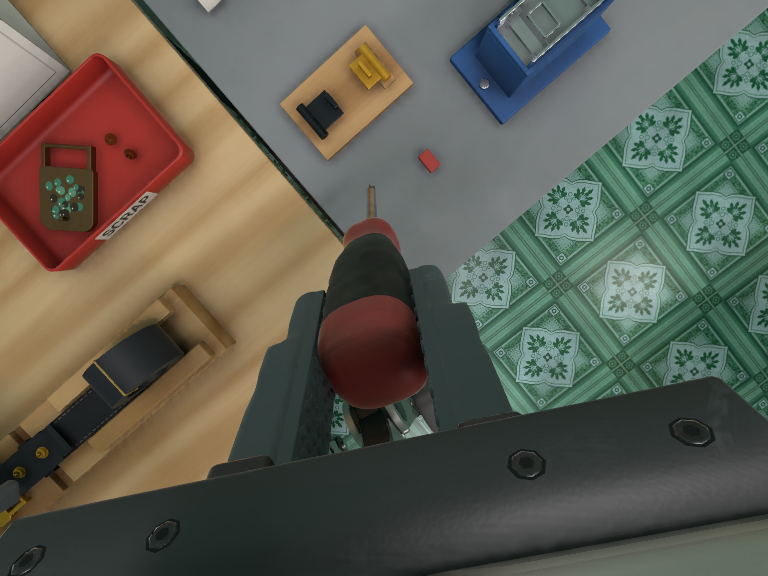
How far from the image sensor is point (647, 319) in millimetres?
1242

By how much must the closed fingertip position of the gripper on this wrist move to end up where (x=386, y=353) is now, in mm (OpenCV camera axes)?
(4, 12, -39)

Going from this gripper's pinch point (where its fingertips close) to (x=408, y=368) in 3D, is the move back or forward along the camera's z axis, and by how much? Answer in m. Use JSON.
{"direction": "back", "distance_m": 0.036}

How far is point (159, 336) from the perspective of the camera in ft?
1.25

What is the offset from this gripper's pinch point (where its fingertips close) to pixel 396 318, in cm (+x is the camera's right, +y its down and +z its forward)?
(0.7, 0.3, -3.7)

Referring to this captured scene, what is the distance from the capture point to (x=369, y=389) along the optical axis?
0.387 ft

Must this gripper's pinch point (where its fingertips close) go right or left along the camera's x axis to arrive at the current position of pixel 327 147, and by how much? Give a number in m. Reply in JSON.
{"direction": "left", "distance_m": 0.051}

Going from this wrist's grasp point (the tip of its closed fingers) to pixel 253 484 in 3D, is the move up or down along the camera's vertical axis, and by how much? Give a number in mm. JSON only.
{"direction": "down", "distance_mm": 24}

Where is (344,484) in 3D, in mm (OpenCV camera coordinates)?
(-5, 27, 60)

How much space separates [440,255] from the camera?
1.437ft

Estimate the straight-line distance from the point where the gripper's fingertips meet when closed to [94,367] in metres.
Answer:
0.31

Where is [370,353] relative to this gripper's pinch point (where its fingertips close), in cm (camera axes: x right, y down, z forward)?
(0.0, 1.2, -3.9)

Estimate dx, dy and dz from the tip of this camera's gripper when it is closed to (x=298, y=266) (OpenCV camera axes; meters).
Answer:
(-0.083, -0.027, 0.289)

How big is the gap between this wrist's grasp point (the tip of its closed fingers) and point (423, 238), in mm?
292

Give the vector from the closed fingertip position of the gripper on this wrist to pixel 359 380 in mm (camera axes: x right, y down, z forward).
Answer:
(-3, 19, -36)

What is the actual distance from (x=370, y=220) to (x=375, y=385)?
0.308 ft

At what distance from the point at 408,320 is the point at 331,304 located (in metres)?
0.03

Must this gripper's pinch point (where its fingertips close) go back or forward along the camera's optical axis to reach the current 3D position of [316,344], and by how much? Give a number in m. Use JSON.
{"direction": "back", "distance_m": 0.030}

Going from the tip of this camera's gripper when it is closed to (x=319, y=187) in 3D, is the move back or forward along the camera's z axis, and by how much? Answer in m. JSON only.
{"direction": "forward", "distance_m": 0.280}

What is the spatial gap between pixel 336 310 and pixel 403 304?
0.063 feet
